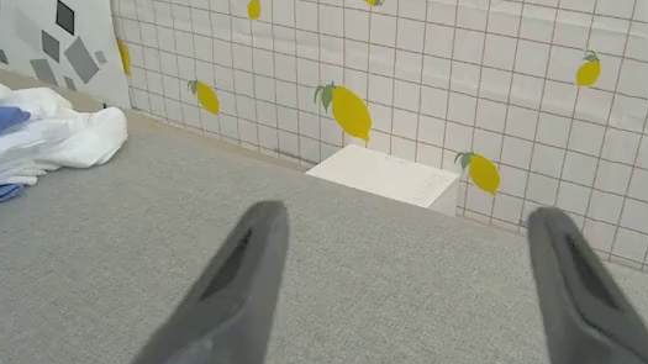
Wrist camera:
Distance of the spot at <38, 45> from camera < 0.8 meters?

No

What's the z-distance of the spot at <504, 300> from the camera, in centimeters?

About 37.2 centimeters

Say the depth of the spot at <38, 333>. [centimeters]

About 35.1 centimeters

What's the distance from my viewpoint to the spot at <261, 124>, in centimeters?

About 123.7 centimeters

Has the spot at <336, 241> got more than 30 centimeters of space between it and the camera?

Yes

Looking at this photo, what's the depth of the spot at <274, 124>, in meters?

About 1.217 meters

